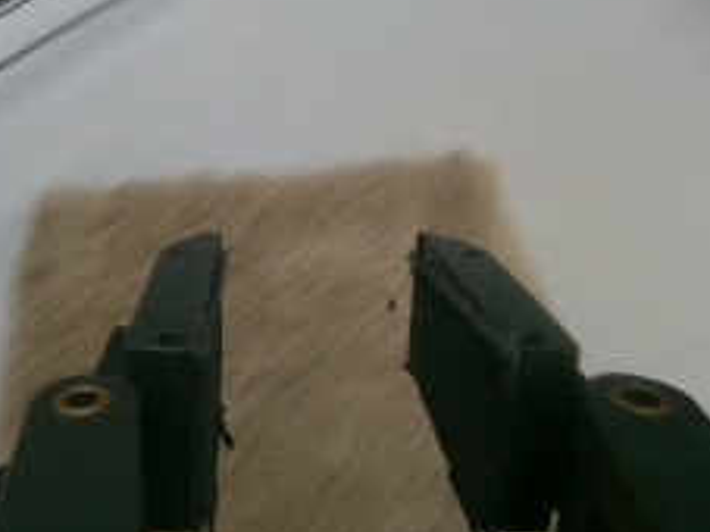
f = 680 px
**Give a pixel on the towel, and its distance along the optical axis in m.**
[273, 211], 0.191 m

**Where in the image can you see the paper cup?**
Not in view

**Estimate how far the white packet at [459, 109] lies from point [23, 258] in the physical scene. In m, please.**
Not in this picture

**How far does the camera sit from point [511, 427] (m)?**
0.076 m

